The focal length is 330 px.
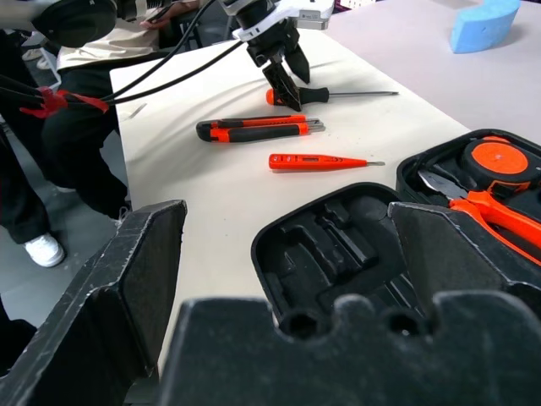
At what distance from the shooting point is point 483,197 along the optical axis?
0.872 feet

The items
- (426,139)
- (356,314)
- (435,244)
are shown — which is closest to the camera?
(356,314)

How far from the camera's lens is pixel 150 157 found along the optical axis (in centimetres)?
41.1

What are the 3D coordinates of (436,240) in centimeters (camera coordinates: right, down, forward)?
(3.9, 0.9, 7.7)

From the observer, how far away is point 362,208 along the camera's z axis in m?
0.291

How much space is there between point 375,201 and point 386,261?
0.200 feet

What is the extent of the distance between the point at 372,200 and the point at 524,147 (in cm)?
14.4

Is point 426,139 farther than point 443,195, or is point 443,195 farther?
point 426,139

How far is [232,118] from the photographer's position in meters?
0.405

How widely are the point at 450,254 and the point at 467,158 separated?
0.263 meters

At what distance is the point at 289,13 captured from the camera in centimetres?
35.7

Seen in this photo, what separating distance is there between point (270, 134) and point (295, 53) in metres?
0.109

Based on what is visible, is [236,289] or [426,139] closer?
[236,289]

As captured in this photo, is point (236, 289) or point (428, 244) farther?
point (236, 289)

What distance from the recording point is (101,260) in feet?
0.205

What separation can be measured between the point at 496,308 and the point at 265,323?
1.39 inches

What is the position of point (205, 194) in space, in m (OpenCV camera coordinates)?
(-0.063, -0.006, 0.353)

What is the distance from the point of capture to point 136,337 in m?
0.063

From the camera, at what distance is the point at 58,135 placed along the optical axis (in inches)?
32.99

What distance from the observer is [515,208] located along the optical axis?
25.7 centimetres

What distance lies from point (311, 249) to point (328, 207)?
0.041 metres

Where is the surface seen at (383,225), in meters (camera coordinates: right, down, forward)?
(0.097, 0.020, 0.276)

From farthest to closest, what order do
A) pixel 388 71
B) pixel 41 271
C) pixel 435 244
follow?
pixel 41 271
pixel 388 71
pixel 435 244
